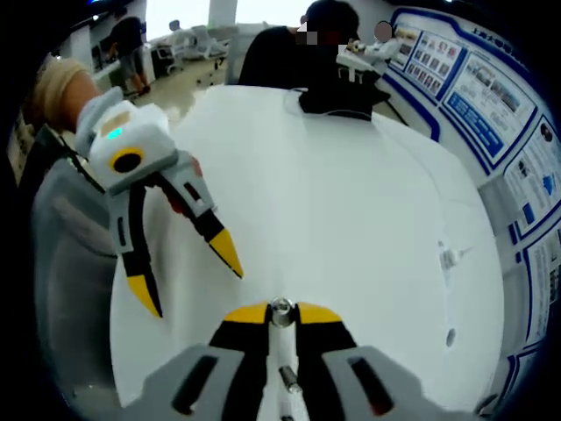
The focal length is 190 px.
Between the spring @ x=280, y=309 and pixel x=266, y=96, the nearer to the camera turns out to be the spring @ x=280, y=309.
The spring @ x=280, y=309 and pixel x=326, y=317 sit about 42 millimeters from each other.
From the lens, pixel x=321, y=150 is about 351 millimeters away.
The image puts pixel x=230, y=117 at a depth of 366 millimeters.
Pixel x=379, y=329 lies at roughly 201 millimeters from the camera.
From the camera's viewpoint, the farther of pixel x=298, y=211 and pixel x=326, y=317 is pixel x=298, y=211.
